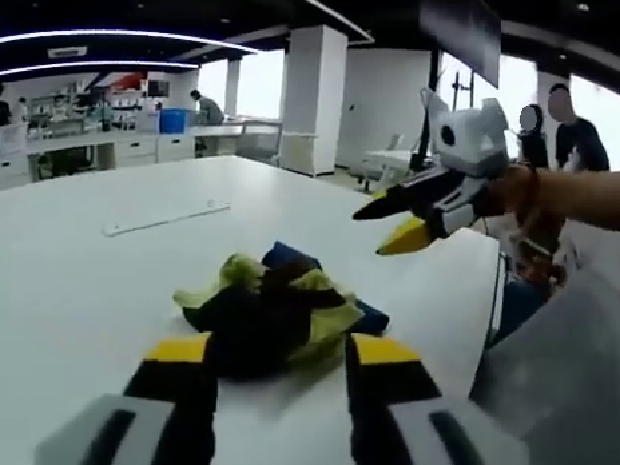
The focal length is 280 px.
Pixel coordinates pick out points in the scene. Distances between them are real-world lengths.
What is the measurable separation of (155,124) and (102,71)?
13.994 ft

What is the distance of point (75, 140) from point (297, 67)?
359.9 centimetres

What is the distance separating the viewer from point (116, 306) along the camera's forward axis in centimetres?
27.1

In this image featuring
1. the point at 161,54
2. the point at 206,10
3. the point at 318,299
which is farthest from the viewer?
the point at 161,54

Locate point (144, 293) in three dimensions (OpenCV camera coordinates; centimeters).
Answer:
(-20.6, 8.0, 30.6)

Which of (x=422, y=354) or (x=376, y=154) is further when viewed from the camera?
(x=376, y=154)

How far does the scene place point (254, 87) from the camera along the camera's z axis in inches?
210.45

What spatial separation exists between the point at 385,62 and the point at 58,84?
679.6cm

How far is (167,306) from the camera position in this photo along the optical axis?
29.3 cm

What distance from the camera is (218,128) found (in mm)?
2922

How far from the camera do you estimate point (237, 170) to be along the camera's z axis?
3.354 feet

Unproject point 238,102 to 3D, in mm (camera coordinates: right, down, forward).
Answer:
(-1535, -2888, 5635)

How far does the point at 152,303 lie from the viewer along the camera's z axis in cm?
29.1

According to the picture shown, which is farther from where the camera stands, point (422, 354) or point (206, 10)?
point (206, 10)

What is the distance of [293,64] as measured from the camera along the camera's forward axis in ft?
13.590

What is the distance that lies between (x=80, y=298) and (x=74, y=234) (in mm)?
226

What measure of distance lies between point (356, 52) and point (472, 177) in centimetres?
555.7

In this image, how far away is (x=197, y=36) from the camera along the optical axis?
3.998 m

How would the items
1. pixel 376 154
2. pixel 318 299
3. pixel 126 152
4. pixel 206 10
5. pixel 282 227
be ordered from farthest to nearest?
pixel 206 10 > pixel 376 154 > pixel 126 152 > pixel 282 227 > pixel 318 299

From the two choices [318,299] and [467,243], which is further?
[467,243]

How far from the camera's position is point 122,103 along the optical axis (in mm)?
4404

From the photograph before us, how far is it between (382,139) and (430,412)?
5.203m

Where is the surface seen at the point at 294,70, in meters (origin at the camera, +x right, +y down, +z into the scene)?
(-0.197, -2.704, 4.160)
